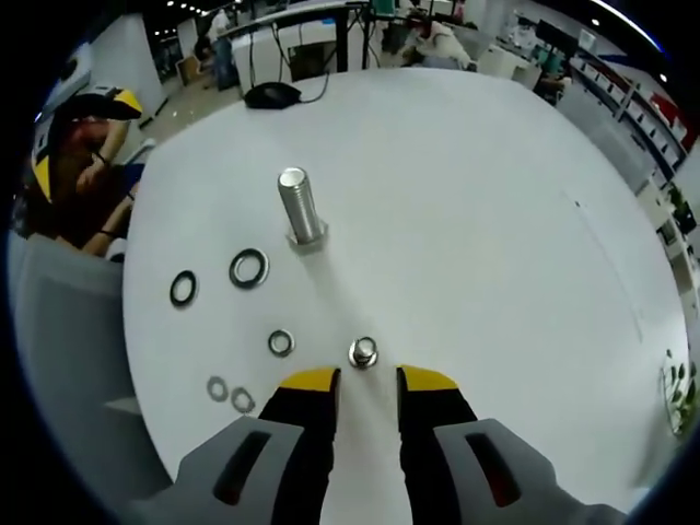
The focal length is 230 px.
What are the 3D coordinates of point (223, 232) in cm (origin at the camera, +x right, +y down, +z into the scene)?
(-12.5, -3.1, 18.8)

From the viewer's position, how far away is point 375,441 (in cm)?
11.9

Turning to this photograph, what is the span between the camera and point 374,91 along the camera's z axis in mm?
317

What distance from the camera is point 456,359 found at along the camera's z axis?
0.143m

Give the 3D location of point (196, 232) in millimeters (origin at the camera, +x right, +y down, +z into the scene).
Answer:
(-162, -33, 189)

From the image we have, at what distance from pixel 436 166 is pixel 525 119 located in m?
0.363

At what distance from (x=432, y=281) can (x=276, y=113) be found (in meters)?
0.328

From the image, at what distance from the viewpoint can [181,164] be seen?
244 millimetres

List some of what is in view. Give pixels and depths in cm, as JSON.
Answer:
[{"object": "small upright bolt", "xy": [363, 352], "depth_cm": 14.5}, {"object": "bench", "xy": [492, 219], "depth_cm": 19.6}]

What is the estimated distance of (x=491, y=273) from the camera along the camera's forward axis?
17.1 cm

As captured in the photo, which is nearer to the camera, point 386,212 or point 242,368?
point 242,368

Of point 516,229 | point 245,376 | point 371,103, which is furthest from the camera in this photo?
point 371,103

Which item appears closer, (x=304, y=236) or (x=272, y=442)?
(x=272, y=442)

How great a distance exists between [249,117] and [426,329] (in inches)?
14.99

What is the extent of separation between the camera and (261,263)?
0.570 ft

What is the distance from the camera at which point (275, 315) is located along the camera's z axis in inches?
6.17

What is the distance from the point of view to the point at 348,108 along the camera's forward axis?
0.283 meters

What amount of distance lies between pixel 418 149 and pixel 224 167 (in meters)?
0.232
